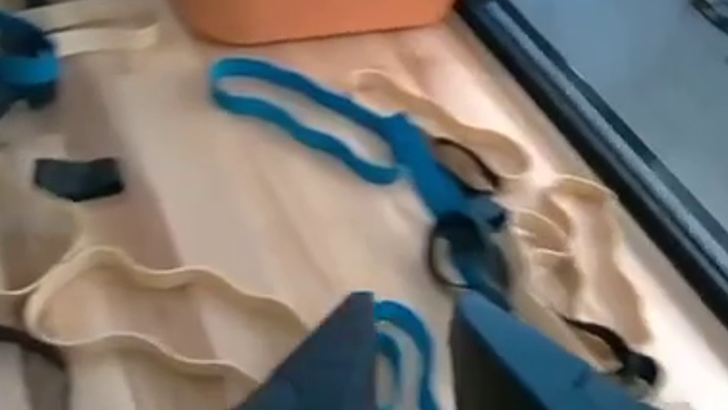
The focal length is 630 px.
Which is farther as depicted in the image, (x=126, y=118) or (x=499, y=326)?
(x=126, y=118)

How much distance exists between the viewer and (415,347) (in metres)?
0.348

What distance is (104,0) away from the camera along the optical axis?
47.0 cm

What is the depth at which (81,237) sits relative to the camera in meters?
0.342

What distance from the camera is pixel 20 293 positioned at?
313 millimetres

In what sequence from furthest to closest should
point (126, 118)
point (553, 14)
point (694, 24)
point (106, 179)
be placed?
point (694, 24)
point (553, 14)
point (126, 118)
point (106, 179)

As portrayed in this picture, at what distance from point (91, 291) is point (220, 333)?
7.1 cm

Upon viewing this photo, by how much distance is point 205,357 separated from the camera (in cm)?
31.9

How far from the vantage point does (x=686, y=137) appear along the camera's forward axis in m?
2.173

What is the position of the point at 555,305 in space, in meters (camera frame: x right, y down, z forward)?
(0.116, 0.061, 0.379)

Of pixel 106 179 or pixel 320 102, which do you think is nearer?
pixel 106 179

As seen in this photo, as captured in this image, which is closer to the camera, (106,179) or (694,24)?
(106,179)

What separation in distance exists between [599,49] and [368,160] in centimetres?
226.9

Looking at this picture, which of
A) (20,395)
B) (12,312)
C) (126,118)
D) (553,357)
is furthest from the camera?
(126,118)

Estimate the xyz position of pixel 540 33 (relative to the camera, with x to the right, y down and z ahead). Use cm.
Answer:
(67.8, -65.9, 241.2)

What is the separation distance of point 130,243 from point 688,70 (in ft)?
8.610

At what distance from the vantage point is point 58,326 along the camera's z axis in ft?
1.015

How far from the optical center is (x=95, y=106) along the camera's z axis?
41.0cm

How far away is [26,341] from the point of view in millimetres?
297

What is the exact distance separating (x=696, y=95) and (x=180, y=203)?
8.077 feet

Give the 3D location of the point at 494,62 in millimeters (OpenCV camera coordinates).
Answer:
(115, -126, 555)

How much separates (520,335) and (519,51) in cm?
50.5
